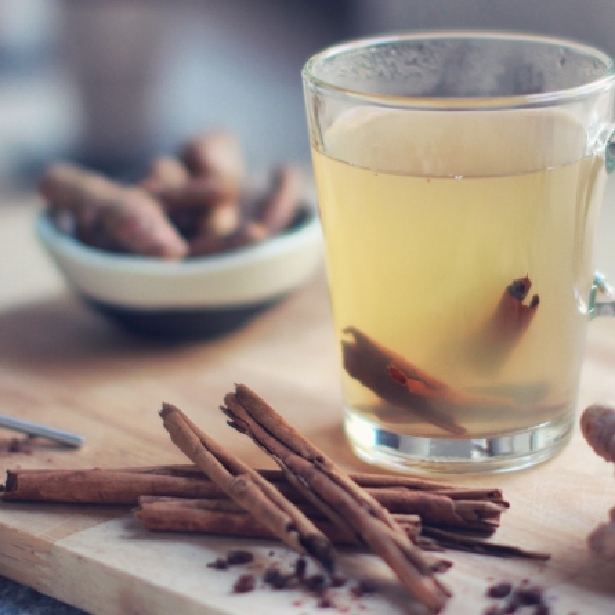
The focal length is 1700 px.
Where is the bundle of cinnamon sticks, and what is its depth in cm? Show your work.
Location: (289, 500)
Opposite edges: (11, 471), (542, 554)
Size in the image = √((542 - 11)² + (554 - 471)²) = 537 px
Real size ≈ 13.8 cm
Distance from the camera = focal length × real size / size in the image = 1700 × 13.8 / 537 = 43.7 cm
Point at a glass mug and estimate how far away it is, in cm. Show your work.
Location: (473, 239)
Opposite edges: (465, 471), (477, 32)
Size in the image = √((477 - 465)² + (471 - 32)²) = 439 px
Real size ≈ 12.0 cm
Distance from the camera = focal length × real size / size in the image = 1700 × 12.0 / 439 = 46.5 cm
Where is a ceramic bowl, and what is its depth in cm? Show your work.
Location: (187, 281)
Opposite edges: (68, 284), (317, 270)
Size in the image = √((317 - 68)² + (284 - 270)²) = 249 px
Real size ≈ 8.4 cm
Distance from the camera = focal length × real size / size in the image = 1700 × 8.4 / 249 = 57.3 cm
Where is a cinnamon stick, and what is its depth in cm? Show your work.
Location: (201, 487)
Opposite edges: (6, 478), (503, 503)
Size in the image = √((503 - 6)² + (503 - 478)²) = 498 px
Real size ≈ 13.2 cm
Distance from the camera = focal length × real size / size in the image = 1700 × 13.2 / 498 = 45.1 cm
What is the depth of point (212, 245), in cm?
57.9
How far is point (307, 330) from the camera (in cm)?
59.3
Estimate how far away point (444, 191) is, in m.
0.448
